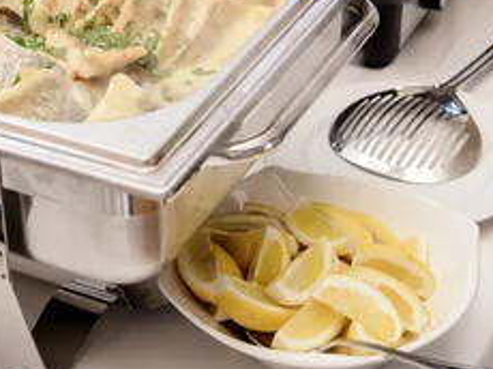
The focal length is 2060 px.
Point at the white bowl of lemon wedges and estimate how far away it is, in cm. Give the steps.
Position in the image: (324, 271)
Opposite edges: (161, 279), (476, 264)
Size in the image = √((476 - 161)² + (279 - 264)²) = 315 px
True size ≈ 20.0 cm
Distance from the camera = focal length × true size / size in the image = 2060 × 20.0 / 315 = 130.8 cm
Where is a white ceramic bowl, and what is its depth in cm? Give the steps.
Position in the image: (397, 219)
Opposite edges: (166, 294), (476, 241)
Size in the image = √((476 - 166)² + (294 - 241)²) = 314 px
True size ≈ 20.4 cm
Distance from the camera = focal length × true size / size in the image = 2060 × 20.4 / 314 = 133.8 cm
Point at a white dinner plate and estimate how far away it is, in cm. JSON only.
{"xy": [461, 194], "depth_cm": 142.5}
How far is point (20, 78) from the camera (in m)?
1.296
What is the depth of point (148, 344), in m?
1.331
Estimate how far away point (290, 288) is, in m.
1.292
